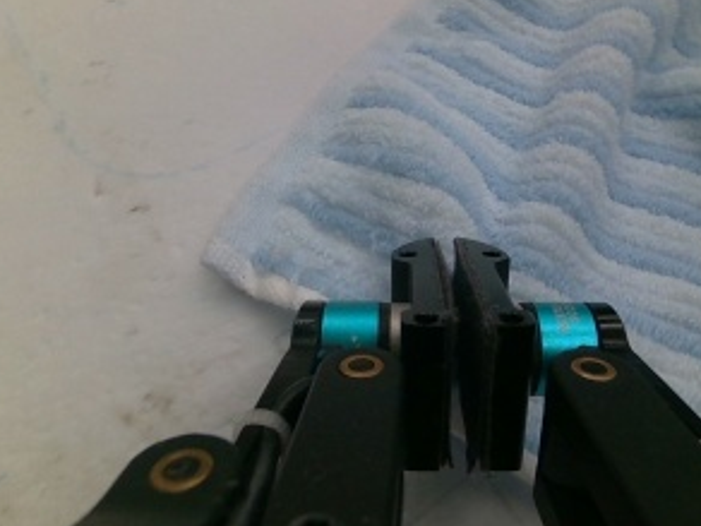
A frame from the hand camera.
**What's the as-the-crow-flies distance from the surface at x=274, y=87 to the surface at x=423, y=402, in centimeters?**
around 12.2 centimeters

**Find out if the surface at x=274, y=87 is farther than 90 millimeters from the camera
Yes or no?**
yes

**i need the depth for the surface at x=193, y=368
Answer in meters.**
around 0.120 meters

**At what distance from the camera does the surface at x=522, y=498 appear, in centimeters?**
around 8.6 centimeters

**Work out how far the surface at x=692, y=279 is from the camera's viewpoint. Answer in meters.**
around 0.121 meters

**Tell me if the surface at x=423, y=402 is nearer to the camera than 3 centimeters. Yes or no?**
no

